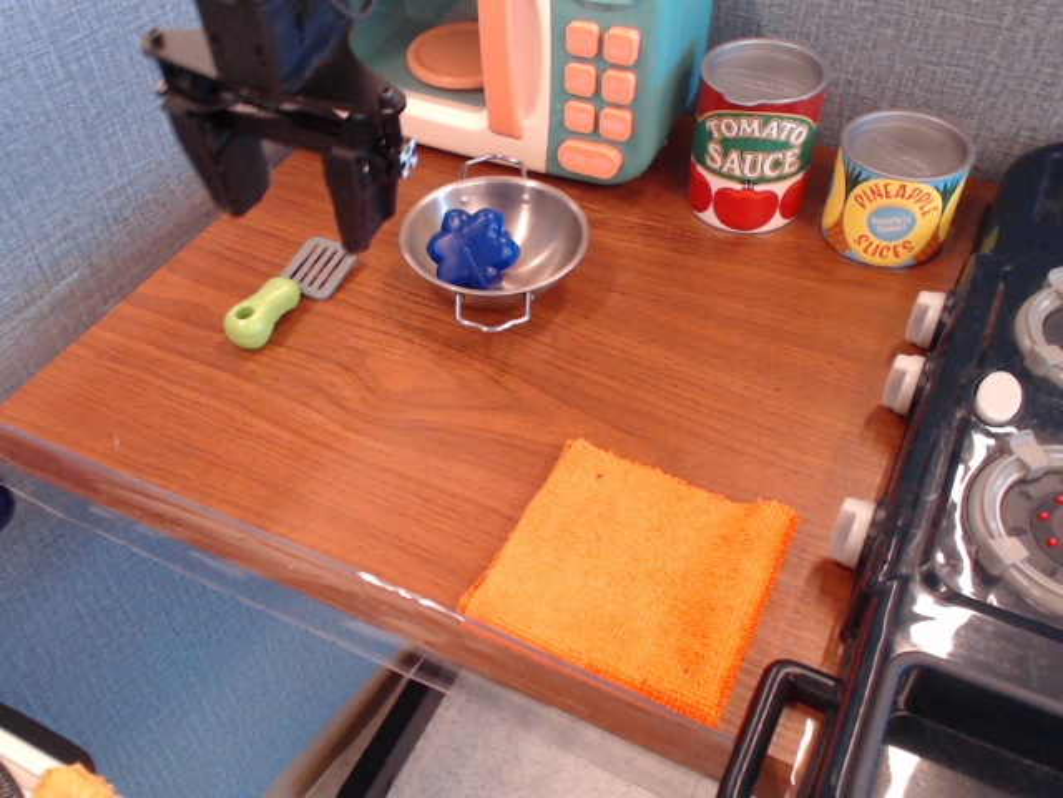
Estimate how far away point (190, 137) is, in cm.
36.4
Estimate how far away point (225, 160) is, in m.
0.377
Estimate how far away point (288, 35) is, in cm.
32.2
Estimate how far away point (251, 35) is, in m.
0.317
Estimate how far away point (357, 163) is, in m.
0.338
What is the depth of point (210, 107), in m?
0.360
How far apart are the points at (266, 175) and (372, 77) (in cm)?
8.8
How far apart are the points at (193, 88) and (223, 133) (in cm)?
2.0
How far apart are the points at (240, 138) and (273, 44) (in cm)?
7.1
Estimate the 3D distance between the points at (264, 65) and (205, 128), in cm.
4.9
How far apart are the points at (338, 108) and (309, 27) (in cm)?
2.9
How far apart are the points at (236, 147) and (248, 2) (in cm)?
8.3
